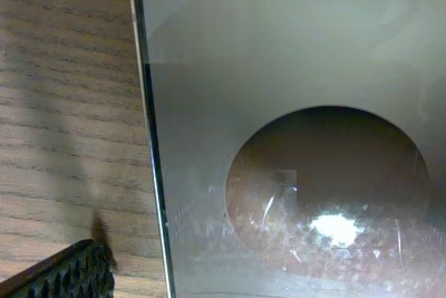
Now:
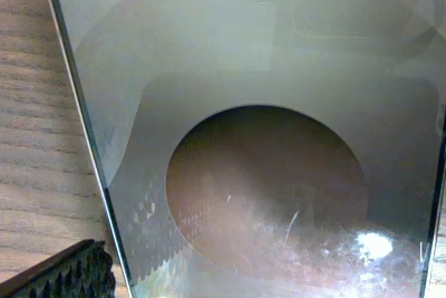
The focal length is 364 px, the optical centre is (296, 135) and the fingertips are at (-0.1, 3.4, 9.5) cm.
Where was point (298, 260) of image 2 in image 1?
[349, 259]
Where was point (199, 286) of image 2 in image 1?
[243, 281]
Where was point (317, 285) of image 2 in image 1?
[363, 283]
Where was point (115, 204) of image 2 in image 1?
[166, 196]
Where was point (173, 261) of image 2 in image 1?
[218, 257]
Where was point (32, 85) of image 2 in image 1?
[83, 68]
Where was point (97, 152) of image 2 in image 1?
[157, 141]
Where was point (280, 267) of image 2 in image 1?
[329, 265]
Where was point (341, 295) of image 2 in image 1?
[385, 293]
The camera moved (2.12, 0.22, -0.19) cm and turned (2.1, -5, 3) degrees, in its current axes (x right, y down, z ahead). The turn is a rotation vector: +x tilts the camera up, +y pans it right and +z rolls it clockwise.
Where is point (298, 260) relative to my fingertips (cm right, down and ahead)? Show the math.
Match in image 1: (349, 259)
Lens distortion: small
Corrected for the turn = (349, 259) rotated by (-2.1, 5, -3) degrees = (390, 273)
Parallax in x = 390 - 298 = 92 px
Pixels from centre = 390 - 296 = 94 px
Depth = (focal length * move right - pixels from centre * move ahead) / parallax = (364 * 2.12 - 94 * (-0.19)) / 92 = (771.68 - (-17.86)) / 92 = 789.54 / 92 = 8.6 cm
Right of the camera = (x - centre x) * depth / focal length = (298 - 296) * 8.6 / 364 = 0.0 cm
Down from the camera = (y - centre y) * depth / focal length = (260 - 135) * 8.6 / 364 = 3.0 cm
From the fingertips = (right, down, depth) - fingertips = (0.0, 3.0, 8.6) - (-0.1, 3.4, 9.5) = (0.1, -0.4, -0.9) cm
Between the fingers? yes
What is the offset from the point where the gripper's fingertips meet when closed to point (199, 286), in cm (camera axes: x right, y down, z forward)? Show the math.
Match in image 1: (243, 281)
Lens distortion: small
Corrected for the turn = (243, 281) rotated by (-2.1, 5, -3) degrees = (283, 297)
Parallax in x = 283 - 199 = 84 px
Pixels from centre = 283 - 296 = -13 px
Depth = (focal length * move right - pixels from centre * move ahead) / parallax = (364 * 2.12 - (-13) * (-0.19)) / 84 = (771.68 - 2.47) / 84 = 769.21 / 84 = 9.2 cm
Right of the camera = (x - centre x) * depth / focal length = (199 - 296) * 9.2 / 364 = -2.5 cm
Down from the camera = (y - centre y) * depth / focal length = (286 - 135) * 9.2 / 364 = 3.8 cm
From the fingertips = (right, down, depth) - fingertips = (-2.5, 3.8, 9.2) - (-0.1, 3.4, 9.5) = (-2.4, 0.4, -0.3) cm
Between the fingers? maybe
